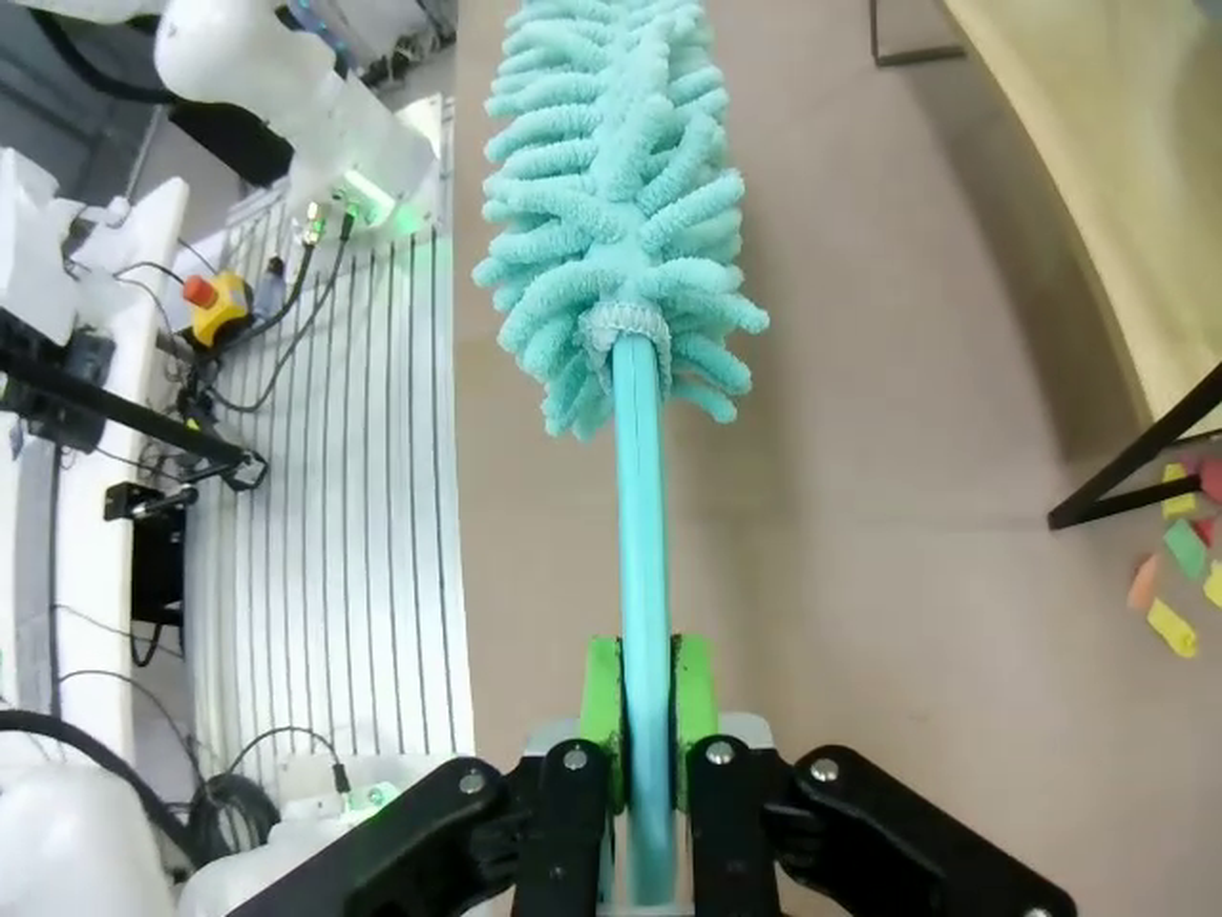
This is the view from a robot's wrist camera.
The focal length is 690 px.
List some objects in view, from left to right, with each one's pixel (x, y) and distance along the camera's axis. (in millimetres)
orange foam block: [1142, 589]; 330 mm
yellow foam block: [1167, 623]; 317 mm
yellow foam block: [1180, 505]; 331 mm
green foam block: [1188, 549]; 322 mm

